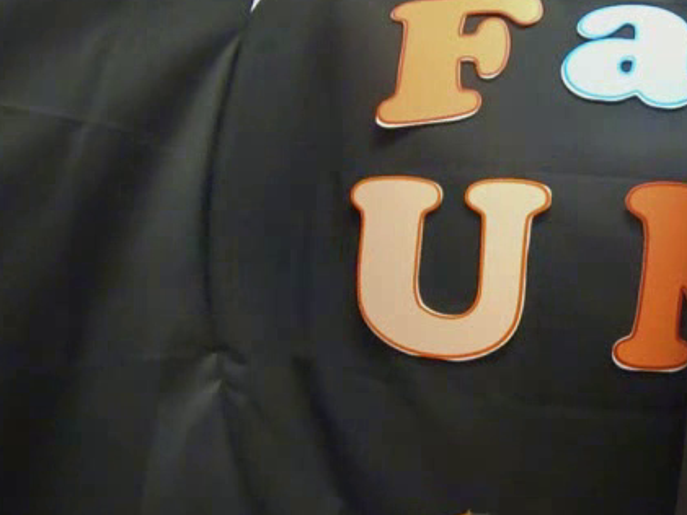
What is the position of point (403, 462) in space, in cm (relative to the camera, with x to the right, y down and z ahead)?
(7.2, 36.4, 77.8)

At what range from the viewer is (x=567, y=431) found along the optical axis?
0.646 meters

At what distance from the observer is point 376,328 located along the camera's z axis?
0.801 meters

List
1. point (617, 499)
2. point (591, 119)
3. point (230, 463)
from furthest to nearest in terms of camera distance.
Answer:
point (230, 463), point (591, 119), point (617, 499)

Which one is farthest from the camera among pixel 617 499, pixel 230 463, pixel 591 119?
pixel 230 463

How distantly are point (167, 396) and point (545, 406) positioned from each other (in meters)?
0.589

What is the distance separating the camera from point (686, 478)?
0.446 meters

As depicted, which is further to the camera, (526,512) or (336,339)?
(336,339)

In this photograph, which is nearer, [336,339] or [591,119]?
[591,119]

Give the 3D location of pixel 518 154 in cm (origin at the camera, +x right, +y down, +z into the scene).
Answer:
(25.3, -17.9, 73.9)

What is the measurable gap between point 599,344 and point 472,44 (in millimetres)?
594

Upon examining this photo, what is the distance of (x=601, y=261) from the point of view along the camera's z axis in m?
0.652

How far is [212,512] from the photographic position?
77.8cm

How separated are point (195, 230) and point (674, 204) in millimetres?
756

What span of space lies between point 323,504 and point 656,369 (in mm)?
628

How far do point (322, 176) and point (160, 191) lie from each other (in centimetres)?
28.1

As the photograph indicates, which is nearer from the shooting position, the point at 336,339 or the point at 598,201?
the point at 598,201

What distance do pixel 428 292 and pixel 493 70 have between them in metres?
0.417

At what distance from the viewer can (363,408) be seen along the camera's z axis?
81.7cm

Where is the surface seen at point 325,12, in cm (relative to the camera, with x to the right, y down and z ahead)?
(-8.8, -53.0, 94.0)

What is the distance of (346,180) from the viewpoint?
86.1 cm

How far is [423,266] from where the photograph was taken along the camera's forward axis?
2.554 feet

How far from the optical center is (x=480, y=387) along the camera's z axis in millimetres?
717
